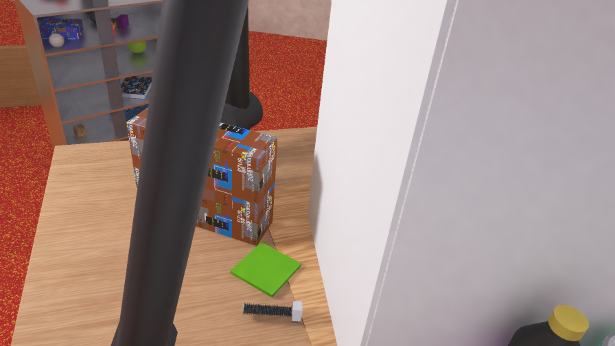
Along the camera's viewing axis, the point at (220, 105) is 29 cm out.
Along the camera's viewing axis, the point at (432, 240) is 41 cm out.
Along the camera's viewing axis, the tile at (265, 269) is 68 cm out.
